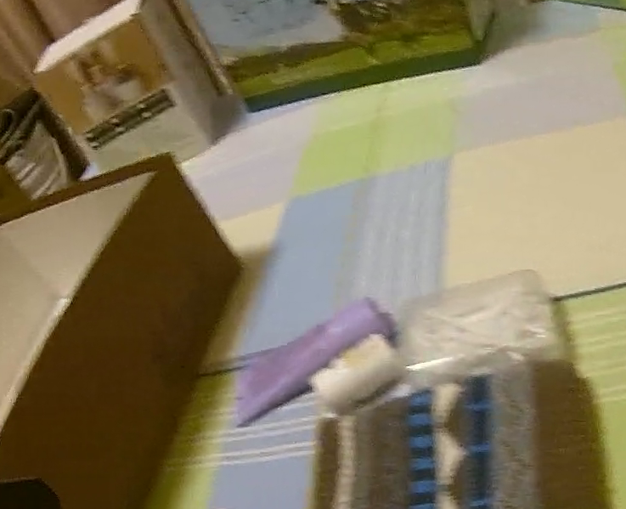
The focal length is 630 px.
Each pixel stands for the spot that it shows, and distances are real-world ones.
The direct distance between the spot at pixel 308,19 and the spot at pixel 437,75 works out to 14.2 cm.
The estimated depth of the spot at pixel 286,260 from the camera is 49.4 cm.
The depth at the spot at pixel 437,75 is 61.5 cm.
